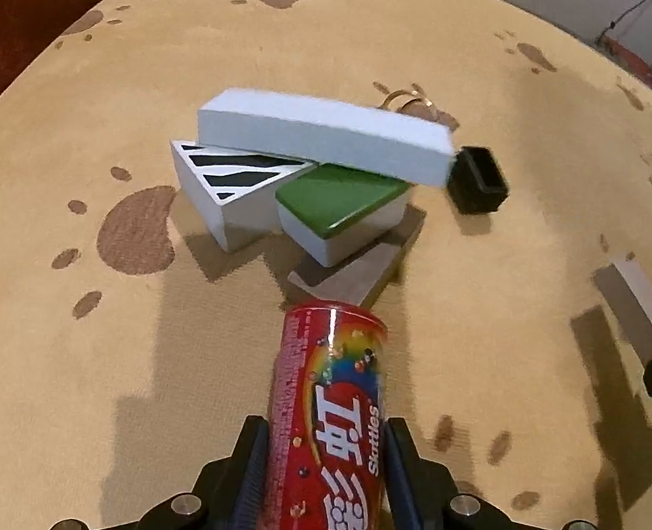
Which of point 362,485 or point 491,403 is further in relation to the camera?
point 491,403

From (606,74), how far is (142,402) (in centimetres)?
49.5

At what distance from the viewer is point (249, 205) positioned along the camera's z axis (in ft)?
0.453

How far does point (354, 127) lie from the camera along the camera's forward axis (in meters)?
0.130

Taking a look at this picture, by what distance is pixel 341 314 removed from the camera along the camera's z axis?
0.114 metres

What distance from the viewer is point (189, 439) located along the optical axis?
11.9cm

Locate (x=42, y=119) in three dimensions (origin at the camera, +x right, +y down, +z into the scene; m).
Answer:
(-0.159, -0.091, 0.180)

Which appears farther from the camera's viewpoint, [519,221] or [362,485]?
[519,221]

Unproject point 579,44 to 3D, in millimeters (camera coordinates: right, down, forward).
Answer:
(288, -268, 350)

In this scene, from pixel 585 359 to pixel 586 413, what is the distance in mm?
26

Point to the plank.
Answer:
(643, 299)

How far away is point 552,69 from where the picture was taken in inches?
11.29

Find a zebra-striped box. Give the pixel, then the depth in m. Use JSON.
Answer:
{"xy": [230, 187], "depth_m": 0.133}

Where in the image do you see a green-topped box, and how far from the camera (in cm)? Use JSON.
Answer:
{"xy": [342, 207], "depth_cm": 13.1}

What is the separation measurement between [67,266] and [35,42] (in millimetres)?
221

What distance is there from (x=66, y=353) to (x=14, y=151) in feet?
0.425

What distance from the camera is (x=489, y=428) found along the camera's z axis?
136 millimetres

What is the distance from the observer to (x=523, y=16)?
1.128 feet

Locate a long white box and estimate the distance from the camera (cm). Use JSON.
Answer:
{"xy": [322, 142], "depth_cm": 13.3}

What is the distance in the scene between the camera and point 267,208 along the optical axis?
0.479 feet

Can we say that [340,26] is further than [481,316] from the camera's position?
Yes
